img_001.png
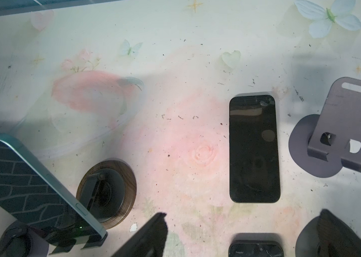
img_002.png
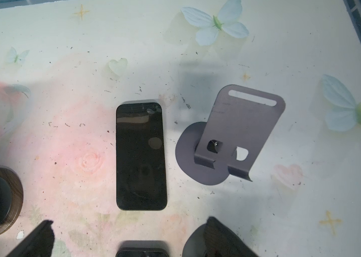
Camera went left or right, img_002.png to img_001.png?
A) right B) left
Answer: B
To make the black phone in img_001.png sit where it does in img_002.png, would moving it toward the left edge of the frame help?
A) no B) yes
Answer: B
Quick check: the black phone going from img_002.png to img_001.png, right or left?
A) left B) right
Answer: B
